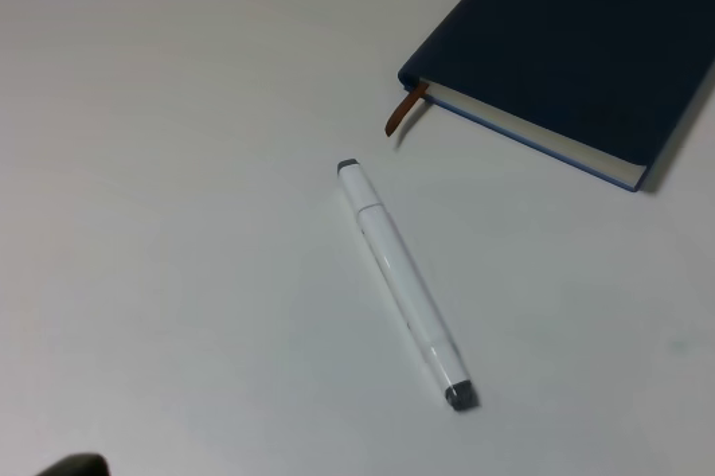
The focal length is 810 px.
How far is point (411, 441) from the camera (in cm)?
37.0
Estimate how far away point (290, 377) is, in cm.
38.7
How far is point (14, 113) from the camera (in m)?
0.478
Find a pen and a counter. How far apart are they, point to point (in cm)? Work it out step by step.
Pen: pixel (402, 283), depth ≈ 41.5 cm
Counter: pixel (191, 313), depth ≈ 40.7 cm
Gap in the image plane ≈ 10.6 cm
Depth gap = 41.5 - 40.7 = 0.8 cm
Total distance = sqrt(gap in the image plane^2 + depth gap^2) = sqrt(10.6^2 + 0.8^2) = 10.6 cm
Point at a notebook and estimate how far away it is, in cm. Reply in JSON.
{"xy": [586, 57], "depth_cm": 48.4}
